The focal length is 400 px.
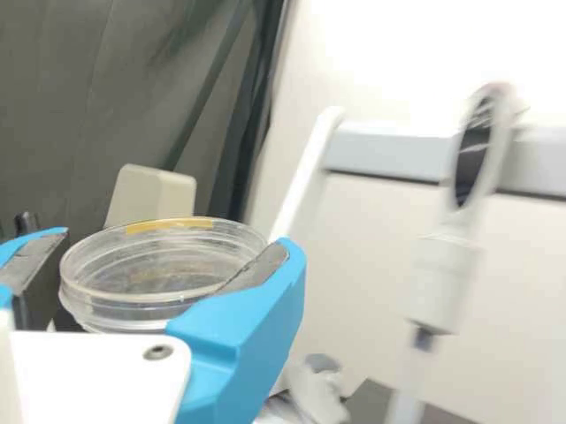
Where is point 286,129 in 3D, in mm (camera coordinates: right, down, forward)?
(11, -225, 1089)

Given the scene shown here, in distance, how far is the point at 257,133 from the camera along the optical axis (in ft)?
3.732

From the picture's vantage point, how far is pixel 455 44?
868 mm

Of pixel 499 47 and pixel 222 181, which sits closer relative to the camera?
pixel 499 47

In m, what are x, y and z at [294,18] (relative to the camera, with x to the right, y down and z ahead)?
(0.030, -0.517, 1.075)

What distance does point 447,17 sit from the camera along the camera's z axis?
88.0cm

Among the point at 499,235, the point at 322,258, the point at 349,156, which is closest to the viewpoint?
the point at 349,156

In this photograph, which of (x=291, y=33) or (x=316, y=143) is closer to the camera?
(x=316, y=143)

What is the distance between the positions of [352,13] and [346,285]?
0.671m

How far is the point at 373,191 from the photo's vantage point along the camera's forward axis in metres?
0.952

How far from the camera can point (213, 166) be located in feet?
3.788

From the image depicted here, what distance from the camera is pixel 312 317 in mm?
1010

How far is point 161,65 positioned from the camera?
0.859 m

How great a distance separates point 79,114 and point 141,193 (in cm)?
44.2

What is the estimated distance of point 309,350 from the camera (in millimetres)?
1013

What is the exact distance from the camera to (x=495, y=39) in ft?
2.724

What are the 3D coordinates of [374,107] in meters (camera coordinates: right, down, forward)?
(0.218, -0.249, 0.954)

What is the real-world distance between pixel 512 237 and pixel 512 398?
29.6 cm

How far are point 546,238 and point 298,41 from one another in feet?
2.454

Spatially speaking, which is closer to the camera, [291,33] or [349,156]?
[349,156]

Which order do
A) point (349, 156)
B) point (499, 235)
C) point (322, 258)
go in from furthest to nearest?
point (322, 258)
point (499, 235)
point (349, 156)

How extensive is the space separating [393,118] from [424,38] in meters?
0.187

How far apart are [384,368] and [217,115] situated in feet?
2.512
